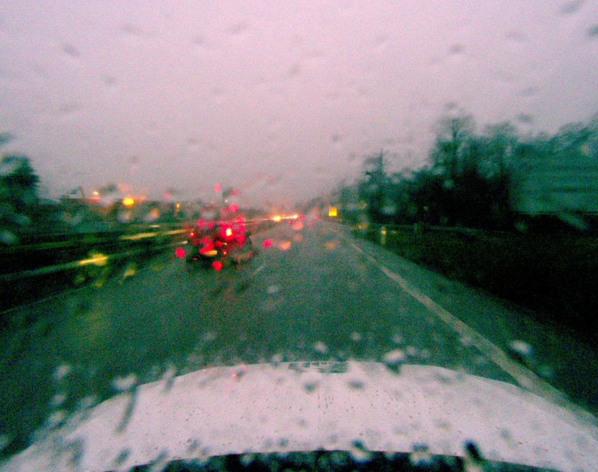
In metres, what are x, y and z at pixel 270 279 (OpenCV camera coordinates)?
(-0.67, 1.04, 9.66)

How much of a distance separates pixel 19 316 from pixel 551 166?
1154 cm

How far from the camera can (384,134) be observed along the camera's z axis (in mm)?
31729

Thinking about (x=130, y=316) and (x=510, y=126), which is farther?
(x=510, y=126)

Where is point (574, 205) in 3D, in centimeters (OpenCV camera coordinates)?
(681, -75, 935)

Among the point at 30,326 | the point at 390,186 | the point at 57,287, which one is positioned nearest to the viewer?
the point at 30,326

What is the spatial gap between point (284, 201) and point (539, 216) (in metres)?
57.4

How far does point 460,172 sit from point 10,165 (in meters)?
56.5

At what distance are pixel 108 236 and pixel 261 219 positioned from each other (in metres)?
55.5

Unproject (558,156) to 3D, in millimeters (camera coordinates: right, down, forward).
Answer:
(6467, -1950, 9360)

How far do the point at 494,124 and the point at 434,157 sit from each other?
65.6 inches

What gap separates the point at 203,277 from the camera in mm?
10556

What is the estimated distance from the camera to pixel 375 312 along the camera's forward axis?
20.6ft

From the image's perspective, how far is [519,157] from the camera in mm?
9537

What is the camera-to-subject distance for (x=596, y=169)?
9198 millimetres

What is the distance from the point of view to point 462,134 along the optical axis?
998 centimetres

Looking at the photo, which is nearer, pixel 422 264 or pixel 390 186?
pixel 422 264

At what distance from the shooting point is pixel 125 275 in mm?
11086

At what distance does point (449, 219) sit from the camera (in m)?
10.5

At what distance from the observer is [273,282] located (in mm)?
9157

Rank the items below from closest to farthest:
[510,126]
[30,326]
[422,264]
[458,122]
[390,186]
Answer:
[30,326] → [510,126] → [458,122] → [422,264] → [390,186]

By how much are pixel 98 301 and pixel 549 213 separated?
10233 mm

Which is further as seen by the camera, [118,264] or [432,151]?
[118,264]
